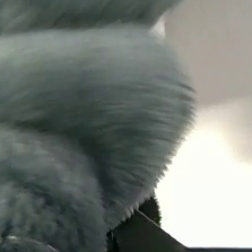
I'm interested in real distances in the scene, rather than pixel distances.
Now find how far pixel (x=59, y=243) is from pixel (x=200, y=235).
=> about 188 mm
Pixel (x=90, y=204) nearer to the lens than pixel (x=198, y=178)? (yes/no)
=> yes
Need depth of pixel (x=200, y=235) from the camera.
=> about 259 mm
